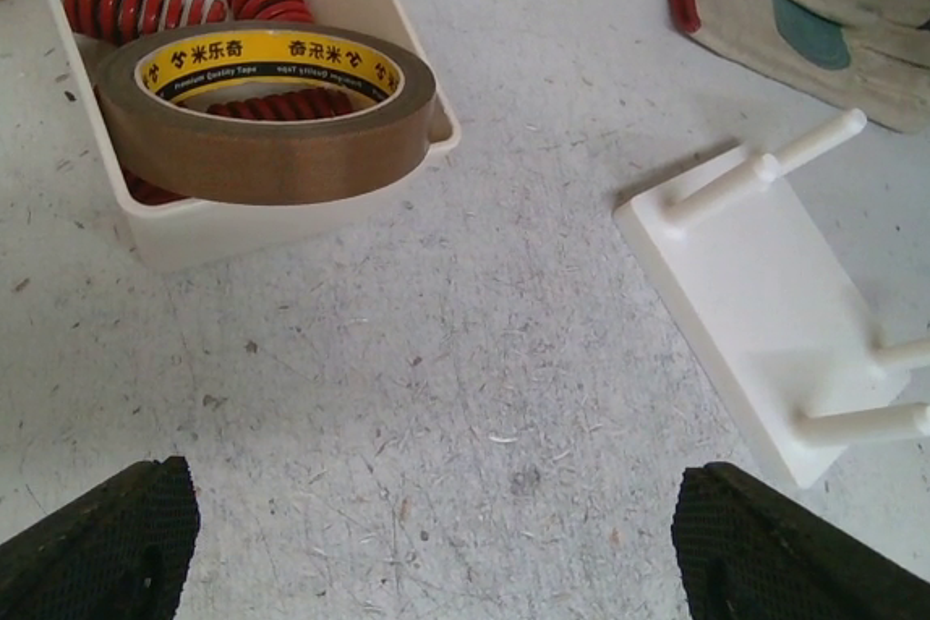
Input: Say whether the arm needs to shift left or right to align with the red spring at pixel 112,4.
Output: Left.
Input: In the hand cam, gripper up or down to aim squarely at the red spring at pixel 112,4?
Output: Up.
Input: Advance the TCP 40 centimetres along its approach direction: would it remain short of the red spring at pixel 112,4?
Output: No.
